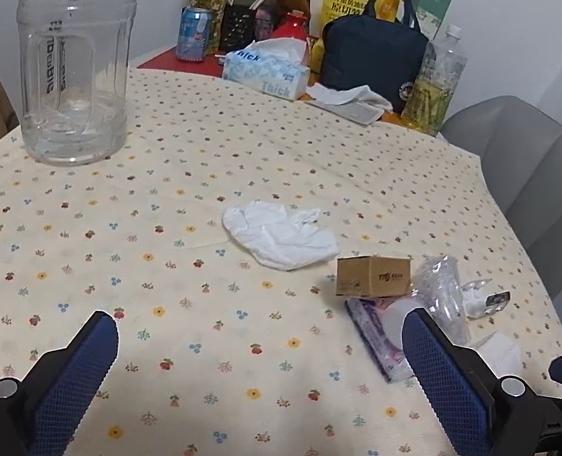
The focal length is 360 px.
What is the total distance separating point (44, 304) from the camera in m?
0.191

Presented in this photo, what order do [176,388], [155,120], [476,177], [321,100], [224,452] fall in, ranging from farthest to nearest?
[321,100] > [476,177] > [155,120] > [176,388] > [224,452]

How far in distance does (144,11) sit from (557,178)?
1198mm

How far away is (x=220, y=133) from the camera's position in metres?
0.432

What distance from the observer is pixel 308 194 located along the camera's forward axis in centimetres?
37.1

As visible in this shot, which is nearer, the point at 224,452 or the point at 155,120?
the point at 224,452

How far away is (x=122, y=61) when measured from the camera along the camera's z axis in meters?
0.303

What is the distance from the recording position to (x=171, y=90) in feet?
1.698

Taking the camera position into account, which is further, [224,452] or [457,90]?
[457,90]

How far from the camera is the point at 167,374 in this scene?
18.5 centimetres

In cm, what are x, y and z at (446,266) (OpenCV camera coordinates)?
(11.6, 2.7, 23.1)

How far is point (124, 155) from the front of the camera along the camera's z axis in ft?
1.133

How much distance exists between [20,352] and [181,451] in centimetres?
11.0

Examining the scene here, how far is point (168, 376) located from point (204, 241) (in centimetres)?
12.0

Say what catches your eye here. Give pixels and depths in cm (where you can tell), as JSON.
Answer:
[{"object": "tissue box", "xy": [267, 68], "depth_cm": 56.1}, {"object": "crumpled white tissue", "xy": [281, 233], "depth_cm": 27.9}, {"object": "big clear water jug", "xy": [74, 62]}]

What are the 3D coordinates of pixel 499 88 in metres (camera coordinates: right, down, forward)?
(0.746, -0.456, 0.979)

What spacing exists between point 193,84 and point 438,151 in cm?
44.6

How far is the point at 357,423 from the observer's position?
0.190 metres
